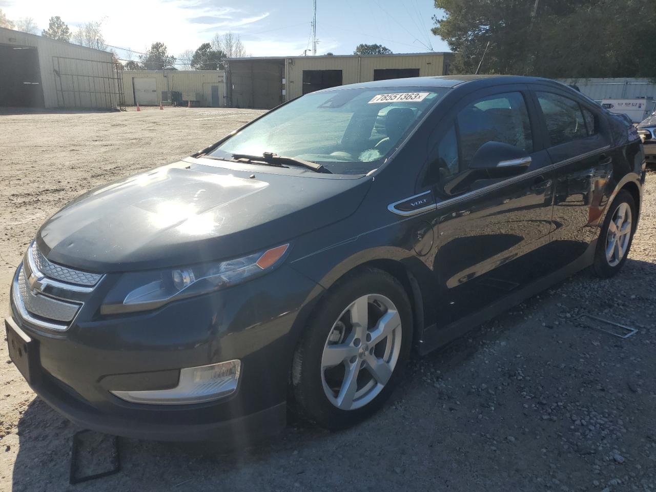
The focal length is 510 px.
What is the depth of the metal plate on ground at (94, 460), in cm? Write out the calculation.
Edges: (86, 430), (86, 482)
Real span ~ 24.0 cm
Span in the image = 482 - 430 = 52 px
Distance = focal length * real span / span in the image = 510 * 24.0 / 52 = 235.4 cm
